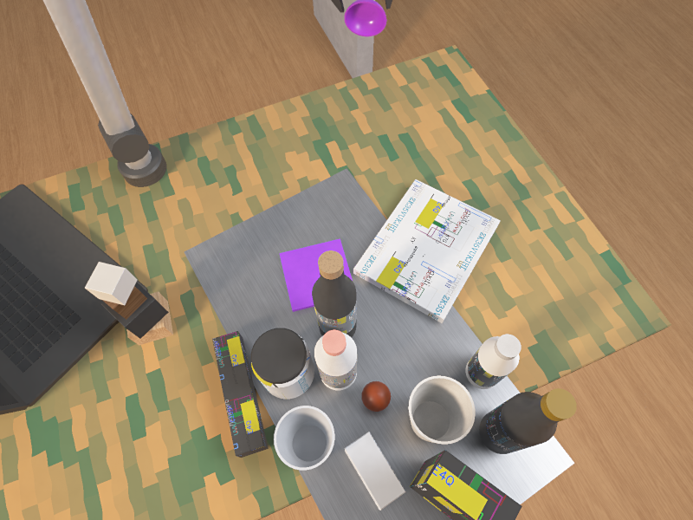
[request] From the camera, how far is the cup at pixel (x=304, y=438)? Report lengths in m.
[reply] 0.688 m.
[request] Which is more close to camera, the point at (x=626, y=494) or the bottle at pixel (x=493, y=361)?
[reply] The bottle at pixel (x=493, y=361).
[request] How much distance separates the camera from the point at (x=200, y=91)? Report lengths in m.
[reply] 2.153 m.
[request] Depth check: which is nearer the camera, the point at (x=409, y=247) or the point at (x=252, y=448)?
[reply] The point at (x=252, y=448).
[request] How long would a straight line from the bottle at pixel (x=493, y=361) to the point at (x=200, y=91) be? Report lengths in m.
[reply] 1.964 m.
